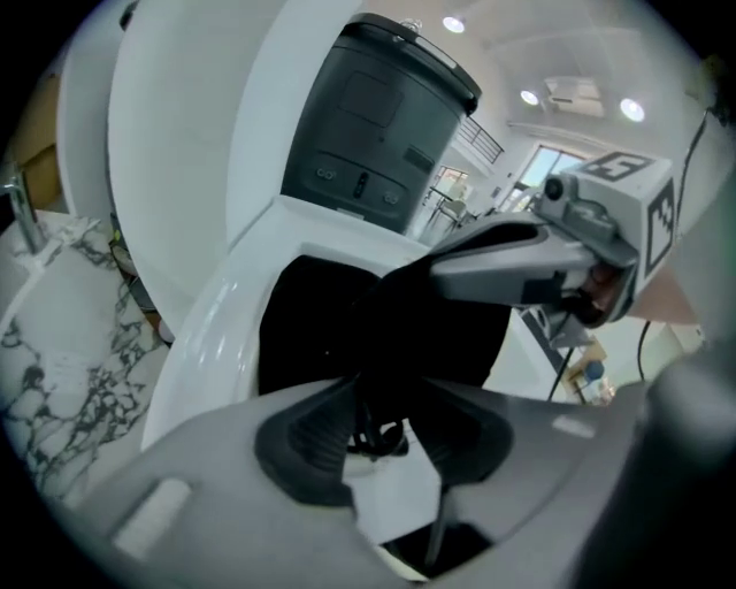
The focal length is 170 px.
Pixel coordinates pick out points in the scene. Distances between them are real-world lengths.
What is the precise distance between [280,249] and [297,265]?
0.06 metres

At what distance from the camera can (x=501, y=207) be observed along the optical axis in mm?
4653

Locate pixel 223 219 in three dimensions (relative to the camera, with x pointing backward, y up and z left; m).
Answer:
(-0.154, 0.086, 0.175)

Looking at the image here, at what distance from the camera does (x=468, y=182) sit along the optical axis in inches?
186.15

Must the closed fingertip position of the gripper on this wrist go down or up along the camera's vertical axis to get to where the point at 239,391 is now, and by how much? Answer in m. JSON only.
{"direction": "down", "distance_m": 0.023}

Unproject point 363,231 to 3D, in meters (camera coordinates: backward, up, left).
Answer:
(-0.382, 0.140, 0.026)

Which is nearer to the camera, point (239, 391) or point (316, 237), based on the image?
point (239, 391)

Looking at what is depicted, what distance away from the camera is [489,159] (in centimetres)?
437.5

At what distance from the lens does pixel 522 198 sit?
4061mm

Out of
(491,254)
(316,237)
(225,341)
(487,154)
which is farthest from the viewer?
(487,154)

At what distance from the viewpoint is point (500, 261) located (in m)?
0.09

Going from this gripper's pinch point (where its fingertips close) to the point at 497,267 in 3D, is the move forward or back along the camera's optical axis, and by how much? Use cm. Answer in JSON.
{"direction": "back", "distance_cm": 2.5}

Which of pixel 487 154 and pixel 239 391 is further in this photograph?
pixel 487 154

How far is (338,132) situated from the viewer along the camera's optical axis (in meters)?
0.39

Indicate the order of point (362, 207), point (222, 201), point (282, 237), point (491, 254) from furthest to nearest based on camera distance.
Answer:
1. point (362, 207)
2. point (282, 237)
3. point (222, 201)
4. point (491, 254)

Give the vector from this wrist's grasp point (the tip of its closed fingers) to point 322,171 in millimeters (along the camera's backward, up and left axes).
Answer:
(-346, 425, 169)

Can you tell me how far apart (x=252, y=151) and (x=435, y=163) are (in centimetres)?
58.9

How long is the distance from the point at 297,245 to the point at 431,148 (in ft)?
1.83

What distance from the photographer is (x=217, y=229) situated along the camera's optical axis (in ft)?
0.52

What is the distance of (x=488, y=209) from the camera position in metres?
4.87

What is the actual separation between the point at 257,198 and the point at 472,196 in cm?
642.1

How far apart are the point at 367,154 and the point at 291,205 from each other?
314mm

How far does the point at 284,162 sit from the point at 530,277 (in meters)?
0.44

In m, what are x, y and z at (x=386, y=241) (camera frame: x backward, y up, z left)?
(-0.406, 0.126, -0.028)

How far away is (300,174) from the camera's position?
44.7 cm

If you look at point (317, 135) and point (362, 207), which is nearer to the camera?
point (317, 135)

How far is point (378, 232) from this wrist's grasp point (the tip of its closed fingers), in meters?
0.35
